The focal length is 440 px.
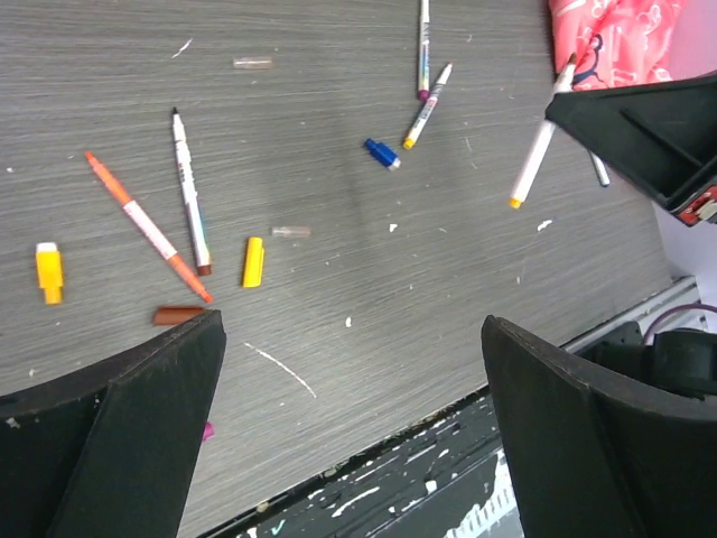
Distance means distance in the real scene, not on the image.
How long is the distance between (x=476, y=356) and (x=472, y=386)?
0.032 metres

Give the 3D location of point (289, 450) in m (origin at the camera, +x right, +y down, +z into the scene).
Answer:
(-0.057, 0.149, 0.364)

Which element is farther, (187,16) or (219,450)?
(187,16)

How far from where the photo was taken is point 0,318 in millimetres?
279

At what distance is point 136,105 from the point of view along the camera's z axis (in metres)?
0.333

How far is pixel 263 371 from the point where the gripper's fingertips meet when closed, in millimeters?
233

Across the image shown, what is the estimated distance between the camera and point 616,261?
63.3cm

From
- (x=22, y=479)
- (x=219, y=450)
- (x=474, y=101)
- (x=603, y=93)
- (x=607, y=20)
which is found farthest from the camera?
(x=607, y=20)

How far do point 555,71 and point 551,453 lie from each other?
64.6 cm

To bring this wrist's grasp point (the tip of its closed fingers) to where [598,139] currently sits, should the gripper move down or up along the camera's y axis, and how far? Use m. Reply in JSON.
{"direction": "up", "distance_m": 0.088}

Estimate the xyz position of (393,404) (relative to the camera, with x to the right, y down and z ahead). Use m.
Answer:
(0.034, 0.127, 0.419)

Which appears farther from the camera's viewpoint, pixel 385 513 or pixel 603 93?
pixel 385 513

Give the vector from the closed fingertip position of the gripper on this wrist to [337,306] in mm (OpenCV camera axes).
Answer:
(-17, 16, 251)

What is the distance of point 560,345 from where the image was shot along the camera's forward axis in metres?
0.549

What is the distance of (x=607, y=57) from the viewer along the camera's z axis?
0.590 meters

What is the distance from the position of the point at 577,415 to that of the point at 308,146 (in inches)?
14.20

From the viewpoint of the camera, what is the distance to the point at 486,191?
1.685ft

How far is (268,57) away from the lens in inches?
15.39

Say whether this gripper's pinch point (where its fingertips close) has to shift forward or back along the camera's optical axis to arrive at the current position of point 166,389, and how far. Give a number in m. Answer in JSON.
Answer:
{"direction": "back", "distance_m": 0.047}

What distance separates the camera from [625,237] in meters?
0.652

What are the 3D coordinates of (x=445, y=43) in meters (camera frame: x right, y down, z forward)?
(0.101, -0.265, 0.507)

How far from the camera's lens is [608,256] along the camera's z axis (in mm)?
623

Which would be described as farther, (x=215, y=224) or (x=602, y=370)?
(x=215, y=224)

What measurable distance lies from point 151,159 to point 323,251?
158mm

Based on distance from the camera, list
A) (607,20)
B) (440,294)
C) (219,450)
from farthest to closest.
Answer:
(607,20) → (440,294) → (219,450)

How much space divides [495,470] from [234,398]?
0.297m

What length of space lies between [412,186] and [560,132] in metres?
0.282
